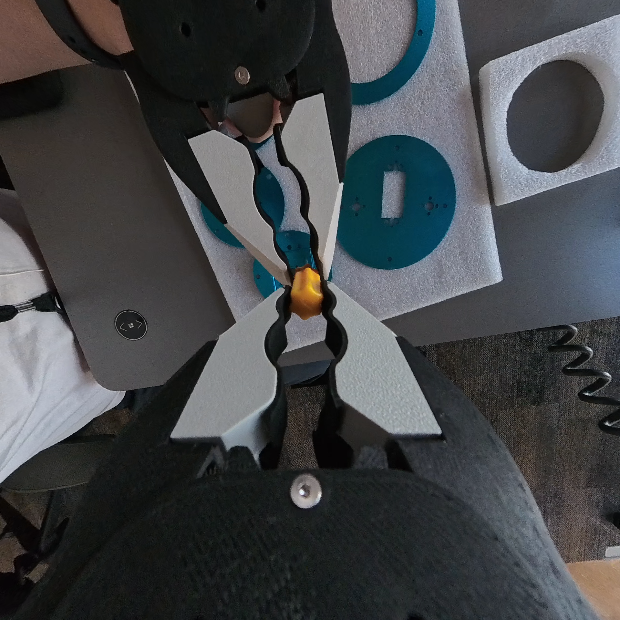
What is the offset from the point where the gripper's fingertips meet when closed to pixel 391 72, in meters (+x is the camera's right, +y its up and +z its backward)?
(0.071, 0.190, -0.069)

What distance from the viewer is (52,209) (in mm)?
253

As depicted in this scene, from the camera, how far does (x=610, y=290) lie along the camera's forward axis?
0.278 meters

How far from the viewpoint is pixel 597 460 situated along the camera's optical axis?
46.59 inches

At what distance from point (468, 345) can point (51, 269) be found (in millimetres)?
1199

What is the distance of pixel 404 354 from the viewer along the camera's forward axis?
0.088 metres

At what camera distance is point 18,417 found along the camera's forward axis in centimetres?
24.1

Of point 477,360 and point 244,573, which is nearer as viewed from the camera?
point 244,573

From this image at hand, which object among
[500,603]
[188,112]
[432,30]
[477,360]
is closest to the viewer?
[500,603]

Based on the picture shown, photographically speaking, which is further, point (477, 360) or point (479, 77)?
point (477, 360)

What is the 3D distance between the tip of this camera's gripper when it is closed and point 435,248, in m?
0.176

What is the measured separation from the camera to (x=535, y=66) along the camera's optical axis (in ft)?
0.709

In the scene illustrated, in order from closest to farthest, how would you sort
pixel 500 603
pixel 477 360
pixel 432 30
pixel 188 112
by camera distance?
pixel 500 603
pixel 188 112
pixel 432 30
pixel 477 360

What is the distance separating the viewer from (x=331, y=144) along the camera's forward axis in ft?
0.433

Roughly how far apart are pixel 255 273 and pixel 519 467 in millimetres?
1580

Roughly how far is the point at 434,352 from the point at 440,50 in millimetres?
995

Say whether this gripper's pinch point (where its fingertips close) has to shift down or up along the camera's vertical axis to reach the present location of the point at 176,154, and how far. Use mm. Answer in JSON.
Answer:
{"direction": "up", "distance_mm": 60}

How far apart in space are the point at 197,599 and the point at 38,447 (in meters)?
0.405

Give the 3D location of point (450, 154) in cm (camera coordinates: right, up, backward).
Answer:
(13.0, 14.4, -24.1)

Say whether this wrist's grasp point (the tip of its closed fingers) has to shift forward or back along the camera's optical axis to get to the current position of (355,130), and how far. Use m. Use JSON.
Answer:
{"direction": "forward", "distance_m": 0.083}

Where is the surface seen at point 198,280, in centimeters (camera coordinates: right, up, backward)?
(-11.6, 3.1, -27.2)

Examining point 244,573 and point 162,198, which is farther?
point 162,198

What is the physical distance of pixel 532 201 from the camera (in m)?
0.255

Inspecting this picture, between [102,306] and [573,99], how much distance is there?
1.627 feet

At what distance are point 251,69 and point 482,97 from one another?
0.228m

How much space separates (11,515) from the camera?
1088 millimetres

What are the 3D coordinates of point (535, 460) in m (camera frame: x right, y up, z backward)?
(1.029, -0.689, -1.187)
